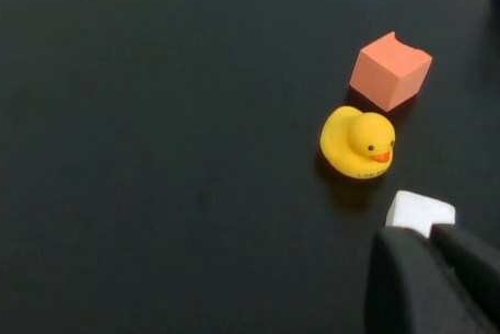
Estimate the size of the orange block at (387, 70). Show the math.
True size ≈ 5.6 cm
Opposite edges: (360, 53), (418, 90)
Size in pixels = √((418 - 360)² + (90 - 53)²) = 69 px
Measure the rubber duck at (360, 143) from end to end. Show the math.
True size ≈ 5.2 cm
Opposite edges: (321, 134), (392, 152)
Size in pixels = √((392 - 321)² + (152 - 134)²) = 73 px
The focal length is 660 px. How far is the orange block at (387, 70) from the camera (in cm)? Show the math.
Depth = focal length × true size / size in pixels = 660 × 5.6 / 69 = 53.6 cm
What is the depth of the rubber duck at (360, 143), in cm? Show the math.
Depth = focal length × true size / size in pixels = 660 × 5.2 / 73 = 47.0 cm
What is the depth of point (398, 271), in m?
0.10
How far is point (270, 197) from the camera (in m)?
0.46
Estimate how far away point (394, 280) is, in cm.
10.1
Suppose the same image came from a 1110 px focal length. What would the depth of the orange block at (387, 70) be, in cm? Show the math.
Depth = focal length × true size / size in pixels = 1110 × 5.6 / 69 = 90.1 cm
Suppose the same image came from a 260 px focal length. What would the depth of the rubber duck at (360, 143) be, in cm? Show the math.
Depth = focal length × true size / size in pixels = 260 × 5.2 / 73 = 18.5 cm
